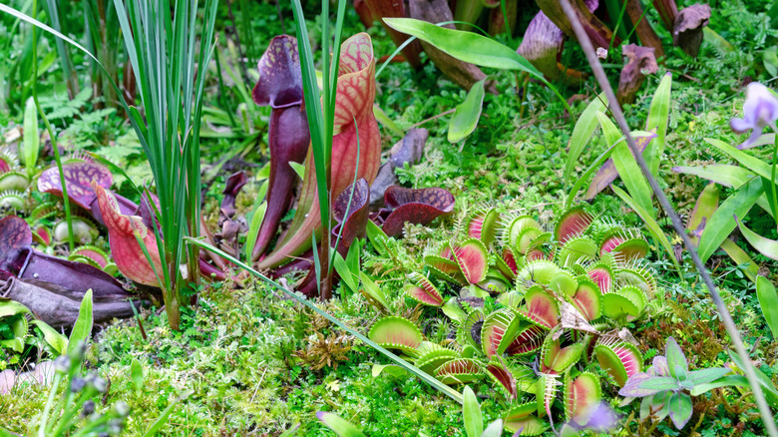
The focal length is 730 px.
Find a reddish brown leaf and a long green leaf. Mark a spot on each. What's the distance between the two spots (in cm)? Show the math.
Reddish brown leaf: at (415, 207), depth ≈ 42.2 cm
Long green leaf: at (336, 321), depth ≈ 31.8 cm
Difference across the image ≈ 6.4 cm
Depth difference = 42.2 − 31.8 = 10.4 cm
Total distance = √(difference across the image² + depth difference²) = √(6.4² + 10.4²) = 12.2 cm
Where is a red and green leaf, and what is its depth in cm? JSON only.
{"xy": [396, 334], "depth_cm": 35.9}
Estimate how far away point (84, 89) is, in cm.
57.5
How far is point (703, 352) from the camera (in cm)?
34.5
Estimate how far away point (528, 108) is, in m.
0.505
